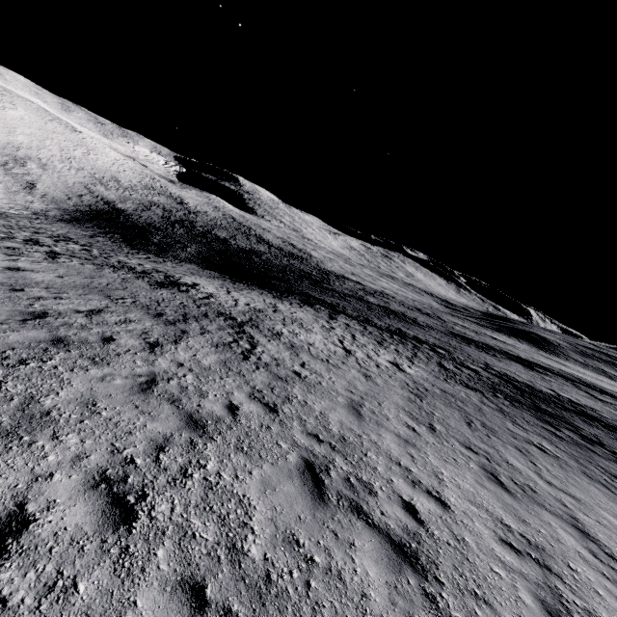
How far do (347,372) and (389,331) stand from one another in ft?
61.7

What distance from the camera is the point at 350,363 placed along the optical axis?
1488 cm

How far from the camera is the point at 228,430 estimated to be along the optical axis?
616 cm

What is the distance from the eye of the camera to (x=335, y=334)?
70.1 ft

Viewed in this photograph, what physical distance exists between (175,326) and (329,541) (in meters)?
9.25

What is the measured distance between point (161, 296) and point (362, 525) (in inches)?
564

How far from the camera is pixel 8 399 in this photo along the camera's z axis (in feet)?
16.0

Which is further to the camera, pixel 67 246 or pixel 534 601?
pixel 67 246

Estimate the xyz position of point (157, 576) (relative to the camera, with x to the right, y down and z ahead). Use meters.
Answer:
(-1.56, 2.78, 3.19)

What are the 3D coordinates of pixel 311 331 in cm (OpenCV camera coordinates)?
(21, 144, 1966)

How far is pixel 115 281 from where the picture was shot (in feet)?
51.6

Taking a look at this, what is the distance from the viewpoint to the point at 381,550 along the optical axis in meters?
4.57

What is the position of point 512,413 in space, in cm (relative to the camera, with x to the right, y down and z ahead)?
(1048, 537, 1585)

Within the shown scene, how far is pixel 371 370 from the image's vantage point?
14977 millimetres

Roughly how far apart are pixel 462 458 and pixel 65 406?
967 centimetres

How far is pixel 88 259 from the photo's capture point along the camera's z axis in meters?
20.5

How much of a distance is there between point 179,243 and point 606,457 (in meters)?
63.7

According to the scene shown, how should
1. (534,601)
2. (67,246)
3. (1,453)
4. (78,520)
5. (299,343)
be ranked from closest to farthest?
(78,520) < (1,453) < (534,601) < (299,343) < (67,246)

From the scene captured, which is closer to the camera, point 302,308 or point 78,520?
point 78,520

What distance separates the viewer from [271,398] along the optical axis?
825 centimetres

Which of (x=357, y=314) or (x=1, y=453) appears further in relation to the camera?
(x=357, y=314)

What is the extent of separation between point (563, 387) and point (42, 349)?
3437 centimetres

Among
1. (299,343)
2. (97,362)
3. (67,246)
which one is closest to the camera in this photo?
(97,362)
